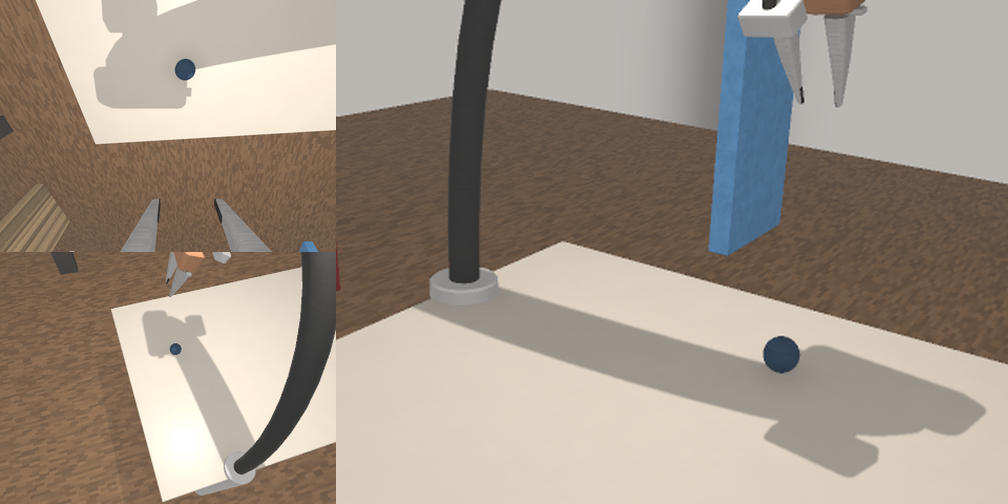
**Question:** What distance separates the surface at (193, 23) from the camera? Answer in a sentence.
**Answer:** The depth of the surface at (193, 23) is 337 millimeters.

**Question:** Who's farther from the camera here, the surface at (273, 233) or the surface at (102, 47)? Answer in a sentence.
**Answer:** Between the surface at (273, 233) and the surface at (102, 47), the object deeper in the scene is the surface at (273, 233).

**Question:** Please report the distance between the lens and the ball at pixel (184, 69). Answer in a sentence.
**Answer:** The camera is separated from the ball at pixel (184, 69) by 340 millimeters.

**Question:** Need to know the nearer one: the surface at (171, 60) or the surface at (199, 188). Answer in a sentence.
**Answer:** Comparing the surface at (171, 60) and the surface at (199, 188), the smaller distance from the camera belongs to the surface at (171, 60).

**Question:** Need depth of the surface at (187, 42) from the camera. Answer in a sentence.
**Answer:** The camera's distance to the surface at (187, 42) comes out to 354 millimeters.

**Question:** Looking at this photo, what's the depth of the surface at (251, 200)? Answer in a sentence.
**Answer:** Relative to the camera, the surface at (251, 200) sits at a depth of 1795 millimeters.

